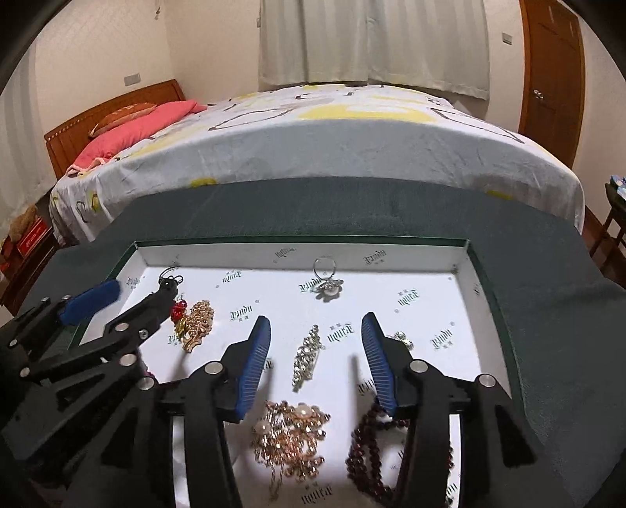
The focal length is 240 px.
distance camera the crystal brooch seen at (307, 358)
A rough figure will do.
0.15m
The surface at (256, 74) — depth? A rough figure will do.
1.37m
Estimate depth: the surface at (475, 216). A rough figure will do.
0.26m
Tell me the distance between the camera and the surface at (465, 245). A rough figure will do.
0.16m
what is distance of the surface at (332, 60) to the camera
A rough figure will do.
1.17m
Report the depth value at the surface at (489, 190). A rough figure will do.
0.32m
